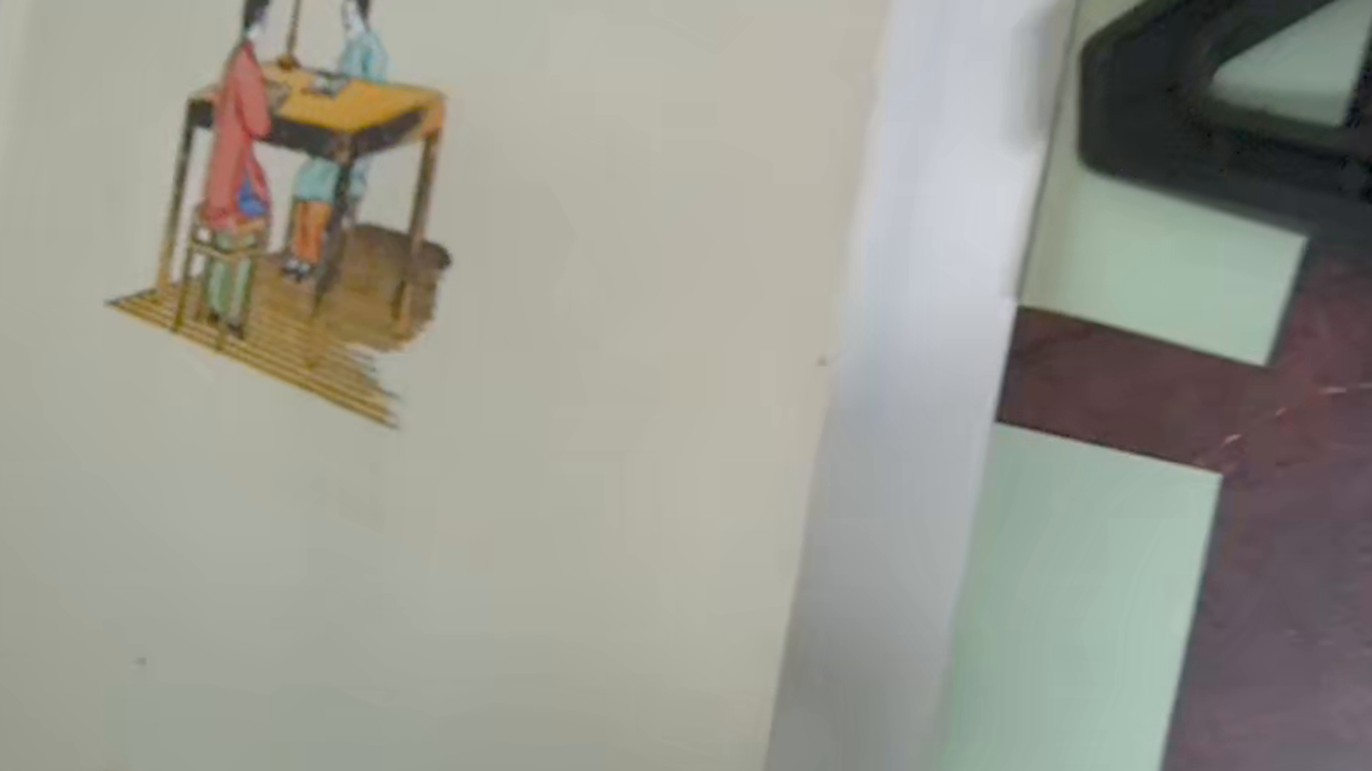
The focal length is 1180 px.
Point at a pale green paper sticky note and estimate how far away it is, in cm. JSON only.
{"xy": [1093, 524], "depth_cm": 16.2}
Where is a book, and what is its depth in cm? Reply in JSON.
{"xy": [465, 60], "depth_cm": 13.4}
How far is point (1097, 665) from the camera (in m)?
0.162
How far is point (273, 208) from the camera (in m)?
0.149
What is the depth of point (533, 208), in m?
0.126
